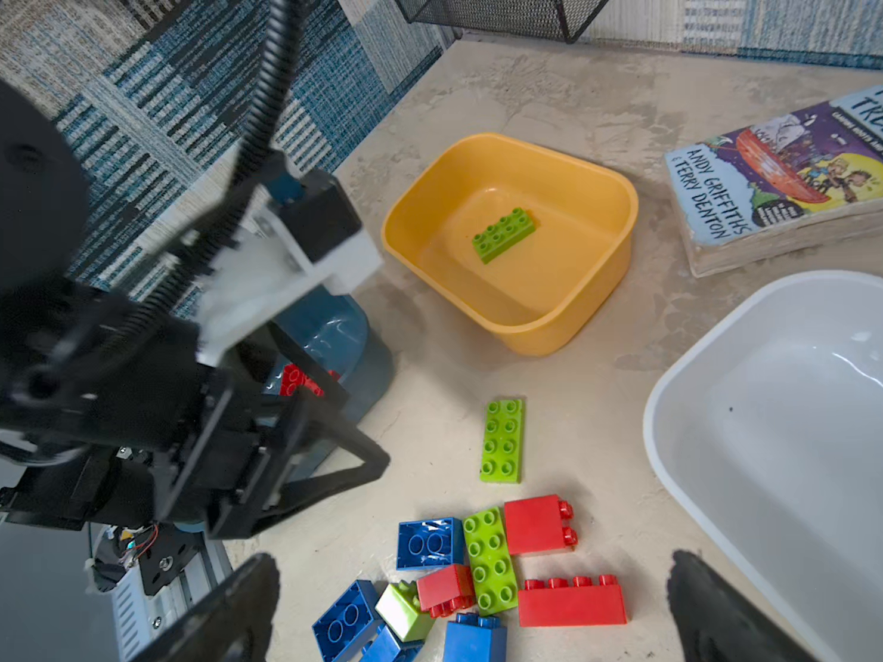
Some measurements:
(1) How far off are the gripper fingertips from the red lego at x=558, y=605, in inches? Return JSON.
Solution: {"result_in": 7.6}
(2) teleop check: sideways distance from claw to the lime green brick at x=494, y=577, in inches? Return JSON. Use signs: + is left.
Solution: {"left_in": -0.5}
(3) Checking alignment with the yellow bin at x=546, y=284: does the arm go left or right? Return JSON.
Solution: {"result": "right"}
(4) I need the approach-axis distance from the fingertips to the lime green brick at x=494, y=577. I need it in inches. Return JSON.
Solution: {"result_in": 5.2}
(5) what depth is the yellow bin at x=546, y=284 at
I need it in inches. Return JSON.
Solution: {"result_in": 15.8}
